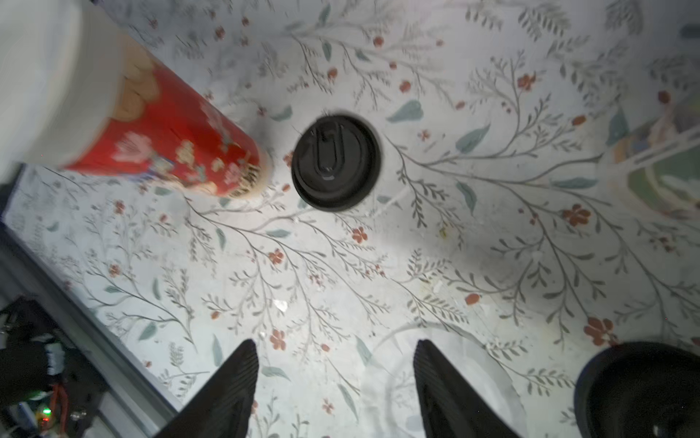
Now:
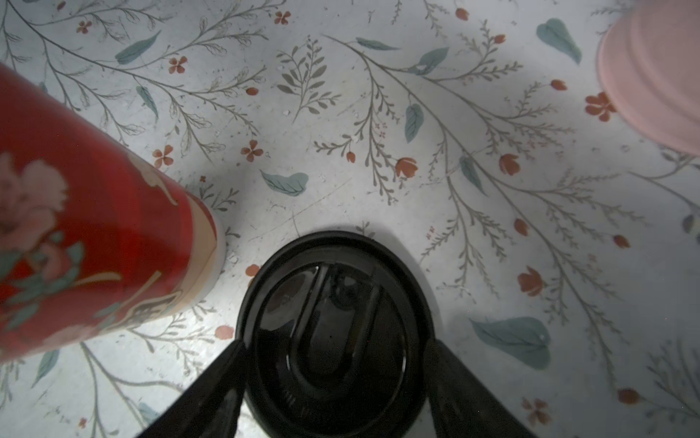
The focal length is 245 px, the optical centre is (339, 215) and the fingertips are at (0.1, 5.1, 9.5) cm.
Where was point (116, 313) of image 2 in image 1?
[243, 164]
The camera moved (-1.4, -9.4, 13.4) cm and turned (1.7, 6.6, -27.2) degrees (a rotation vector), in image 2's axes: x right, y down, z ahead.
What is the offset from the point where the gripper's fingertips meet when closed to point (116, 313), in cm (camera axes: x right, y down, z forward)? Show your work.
Same point in image 1: (243, 164)
Lens distortion: small, but non-square pixels can throw off triangulation
Estimated depth ≈ 7.6 cm
Right of the camera ≈ -6.9 cm
Down from the camera ≈ 2.9 cm
From the fingertips = (right, down, depth) - fingertips = (-6.9, 2.9, 7.6) - (0.1, 5.1, 9.5) = (-7.0, -2.2, -1.9) cm
If I closed now, would that point be between the fingertips? no
